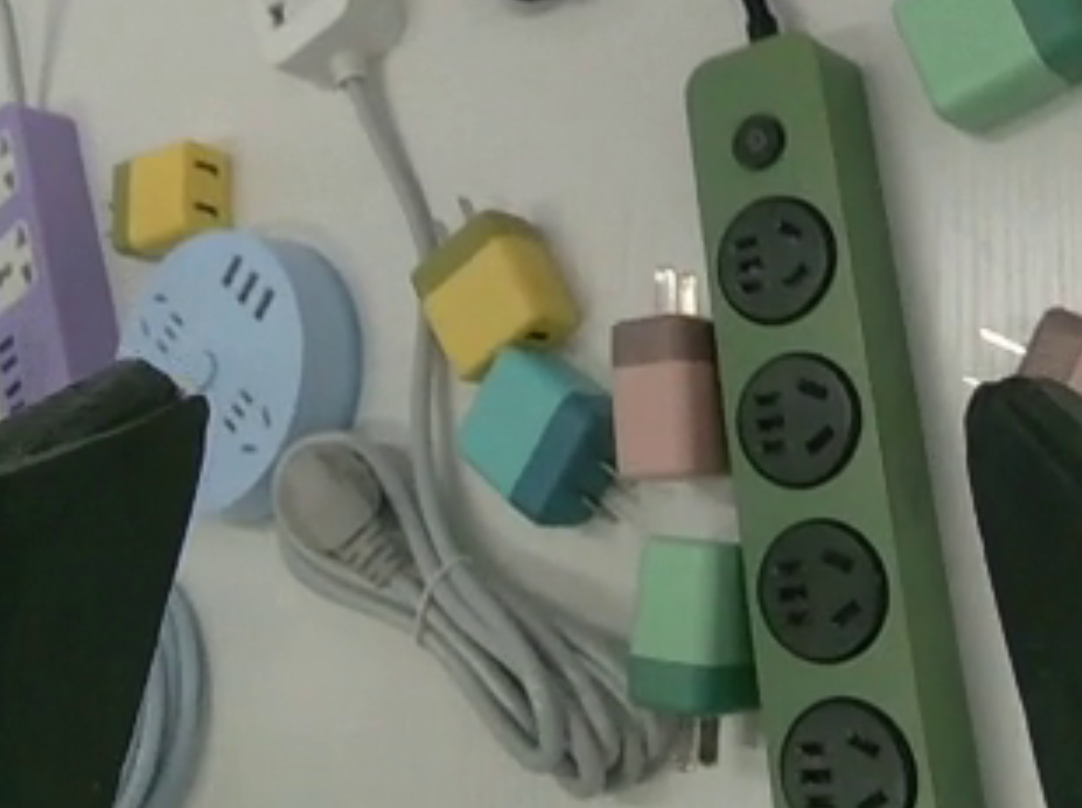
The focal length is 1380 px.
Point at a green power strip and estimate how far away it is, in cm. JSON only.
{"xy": [866, 711], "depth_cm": 34.3}
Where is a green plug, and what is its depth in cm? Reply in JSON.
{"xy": [999, 29], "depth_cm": 36.3}
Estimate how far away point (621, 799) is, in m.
0.411
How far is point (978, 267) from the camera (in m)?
0.380
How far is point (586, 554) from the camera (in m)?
0.435
